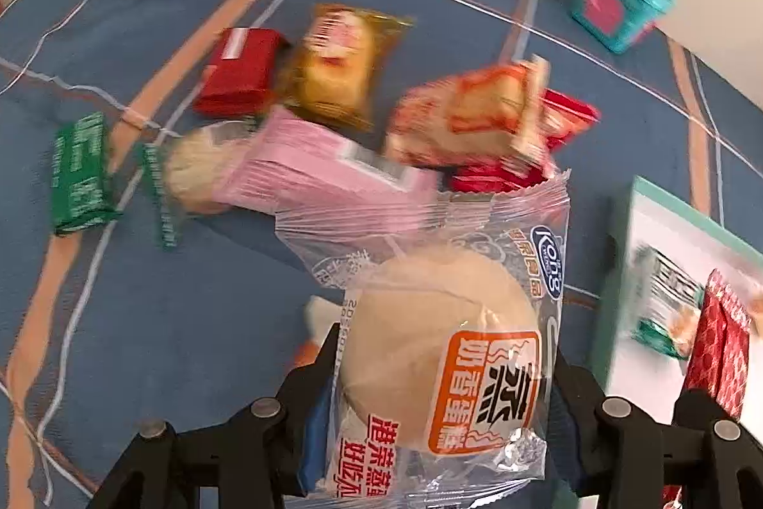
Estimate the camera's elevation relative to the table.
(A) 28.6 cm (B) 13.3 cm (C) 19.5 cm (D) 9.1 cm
C
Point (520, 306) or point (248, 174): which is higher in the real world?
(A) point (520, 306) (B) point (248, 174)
A
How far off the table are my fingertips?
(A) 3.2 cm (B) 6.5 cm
B
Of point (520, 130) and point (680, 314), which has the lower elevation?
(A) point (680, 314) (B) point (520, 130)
A
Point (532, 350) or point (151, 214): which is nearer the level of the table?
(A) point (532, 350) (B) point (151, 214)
B
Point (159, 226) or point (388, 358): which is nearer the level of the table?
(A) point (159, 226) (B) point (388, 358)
A
